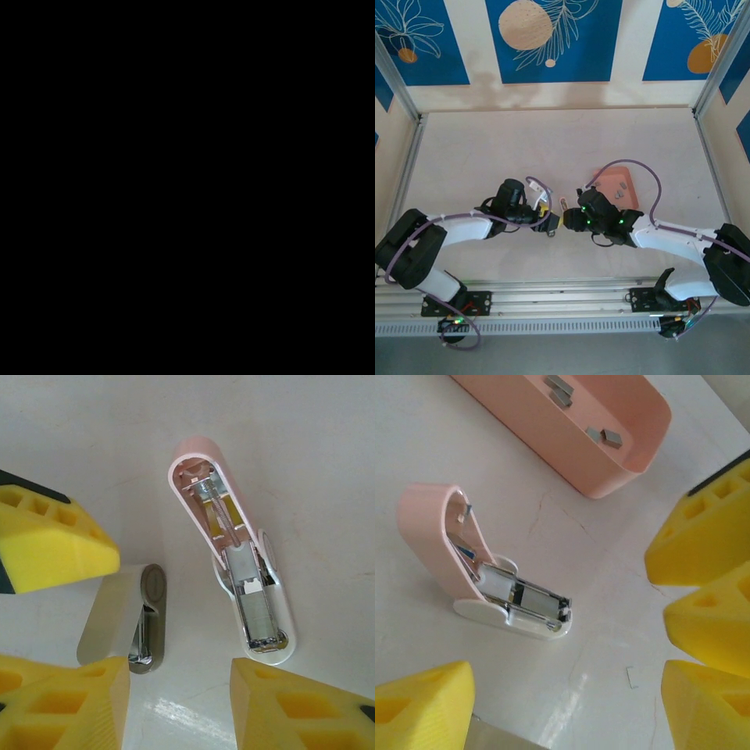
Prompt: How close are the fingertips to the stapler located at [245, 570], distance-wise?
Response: 72 mm

